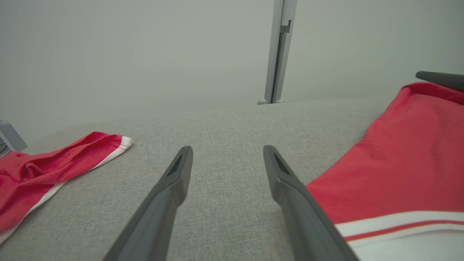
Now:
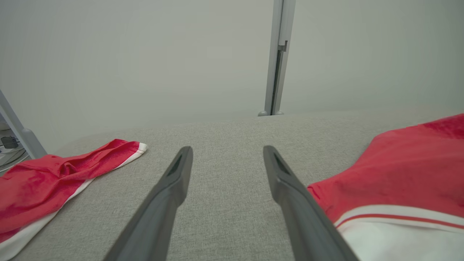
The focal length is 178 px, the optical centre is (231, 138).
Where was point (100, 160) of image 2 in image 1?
[72, 158]
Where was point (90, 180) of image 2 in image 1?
[61, 184]
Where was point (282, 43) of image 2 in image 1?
[286, 23]
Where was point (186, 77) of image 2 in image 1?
[179, 62]
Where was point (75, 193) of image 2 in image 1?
[41, 201]
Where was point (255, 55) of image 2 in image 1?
[255, 36]
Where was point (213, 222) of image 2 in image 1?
[216, 240]
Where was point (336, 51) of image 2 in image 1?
[343, 33]
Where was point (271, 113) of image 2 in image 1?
[271, 101]
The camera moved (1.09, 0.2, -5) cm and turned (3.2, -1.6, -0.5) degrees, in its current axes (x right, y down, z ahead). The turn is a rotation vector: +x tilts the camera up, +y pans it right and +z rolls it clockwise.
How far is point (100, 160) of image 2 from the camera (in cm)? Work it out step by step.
Same point in image 1: (72, 158)
Lens distortion: too large to triangulate
Estimated depth ≈ 25.8 cm
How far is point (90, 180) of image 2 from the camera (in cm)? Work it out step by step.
Same point in image 1: (61, 184)
Lens distortion: too large to triangulate
Estimated depth ≈ 24.8 cm
